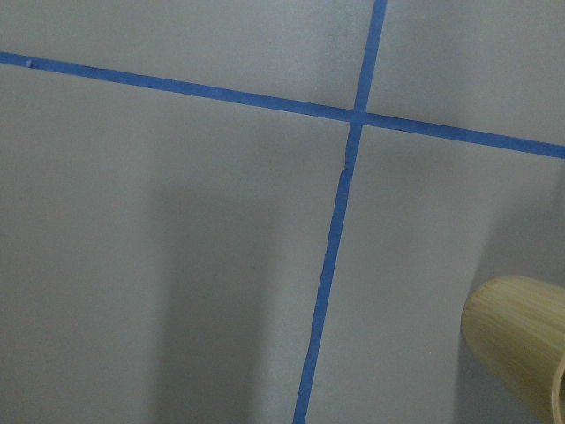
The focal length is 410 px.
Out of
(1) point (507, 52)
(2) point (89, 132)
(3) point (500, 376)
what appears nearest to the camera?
(3) point (500, 376)

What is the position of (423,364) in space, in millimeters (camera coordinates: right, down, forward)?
(115, 127, 336)

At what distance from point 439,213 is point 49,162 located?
0.334 meters

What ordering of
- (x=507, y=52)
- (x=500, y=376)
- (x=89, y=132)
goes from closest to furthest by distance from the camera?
(x=500, y=376) < (x=507, y=52) < (x=89, y=132)

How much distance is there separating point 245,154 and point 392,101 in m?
0.128

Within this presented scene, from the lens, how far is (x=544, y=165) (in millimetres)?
325

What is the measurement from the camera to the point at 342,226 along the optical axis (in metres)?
0.338

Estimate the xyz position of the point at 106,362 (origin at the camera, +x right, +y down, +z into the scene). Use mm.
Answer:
(-155, 133, 356)

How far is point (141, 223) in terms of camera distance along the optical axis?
0.350m

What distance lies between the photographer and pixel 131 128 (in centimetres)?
34.9

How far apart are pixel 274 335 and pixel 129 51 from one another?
0.271 meters

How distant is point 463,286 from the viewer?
0.332 m

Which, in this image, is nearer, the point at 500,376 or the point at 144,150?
the point at 500,376

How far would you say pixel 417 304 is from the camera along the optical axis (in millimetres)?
335

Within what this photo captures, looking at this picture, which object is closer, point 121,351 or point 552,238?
point 552,238

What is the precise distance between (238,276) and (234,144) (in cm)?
11.2

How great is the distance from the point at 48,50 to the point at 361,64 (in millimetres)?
270

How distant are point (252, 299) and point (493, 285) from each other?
0.632 feet

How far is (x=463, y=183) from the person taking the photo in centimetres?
33.0

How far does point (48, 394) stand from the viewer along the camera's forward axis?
14.19 inches

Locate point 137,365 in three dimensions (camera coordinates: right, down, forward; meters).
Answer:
(-0.127, 0.134, 0.354)

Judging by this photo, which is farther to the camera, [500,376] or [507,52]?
[507,52]

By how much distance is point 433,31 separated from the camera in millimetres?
329
